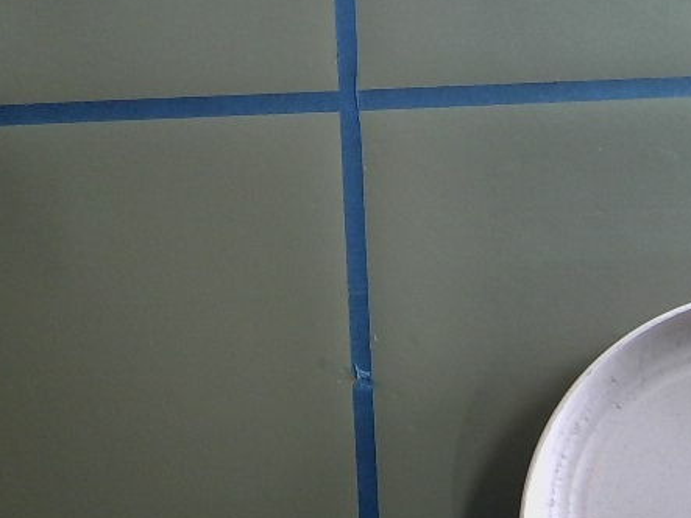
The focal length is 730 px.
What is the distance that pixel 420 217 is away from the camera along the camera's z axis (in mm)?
350

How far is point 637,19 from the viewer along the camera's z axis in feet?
1.148

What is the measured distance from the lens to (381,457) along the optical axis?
35.0cm

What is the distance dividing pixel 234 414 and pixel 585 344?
0.571 ft

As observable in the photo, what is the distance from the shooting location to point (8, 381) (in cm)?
35.0

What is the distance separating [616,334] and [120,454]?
0.812ft

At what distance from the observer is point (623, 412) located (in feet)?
1.125

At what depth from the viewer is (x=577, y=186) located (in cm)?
35.0

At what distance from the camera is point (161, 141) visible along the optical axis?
0.350 metres

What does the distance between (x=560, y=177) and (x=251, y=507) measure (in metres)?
0.219

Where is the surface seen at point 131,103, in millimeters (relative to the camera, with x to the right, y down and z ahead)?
(-102, -74, 350)

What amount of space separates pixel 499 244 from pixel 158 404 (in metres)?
0.182

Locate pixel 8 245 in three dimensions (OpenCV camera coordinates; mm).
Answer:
(-161, -6, 350)

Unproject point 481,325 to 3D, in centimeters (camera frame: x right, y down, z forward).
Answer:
(6.6, 3.2, 35.1)

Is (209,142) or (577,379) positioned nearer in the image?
(577,379)

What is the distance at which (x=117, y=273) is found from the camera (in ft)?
1.149

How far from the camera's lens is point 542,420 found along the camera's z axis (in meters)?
0.351

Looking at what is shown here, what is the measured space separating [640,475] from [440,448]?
96 millimetres

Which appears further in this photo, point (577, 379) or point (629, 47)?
point (629, 47)

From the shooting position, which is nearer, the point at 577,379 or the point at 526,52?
the point at 577,379

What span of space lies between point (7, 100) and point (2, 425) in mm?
155
